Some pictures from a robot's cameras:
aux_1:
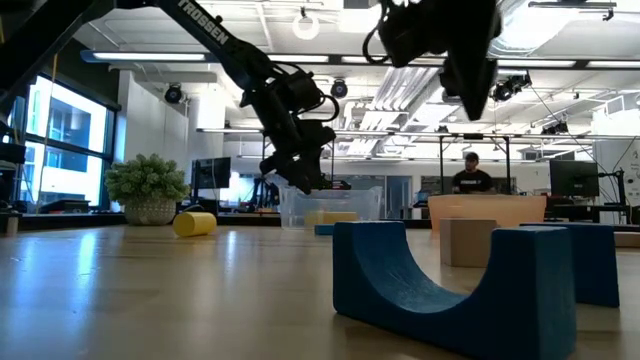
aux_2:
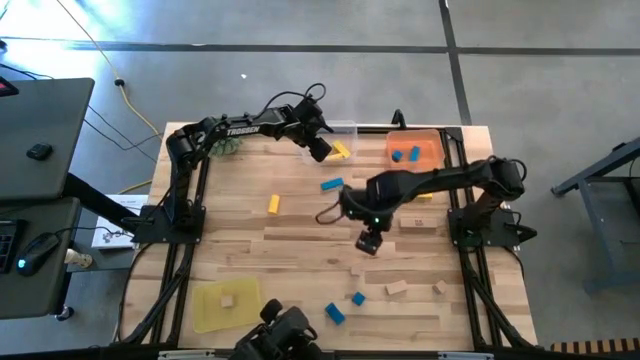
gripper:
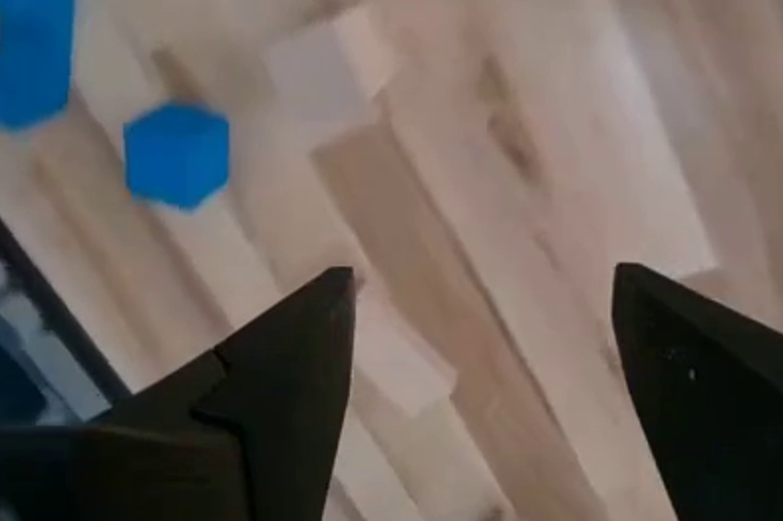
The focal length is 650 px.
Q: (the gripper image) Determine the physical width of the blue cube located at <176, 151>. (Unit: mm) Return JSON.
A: {"result_mm": 40}
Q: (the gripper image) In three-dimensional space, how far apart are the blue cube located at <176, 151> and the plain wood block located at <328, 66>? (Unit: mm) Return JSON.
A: {"result_mm": 77}
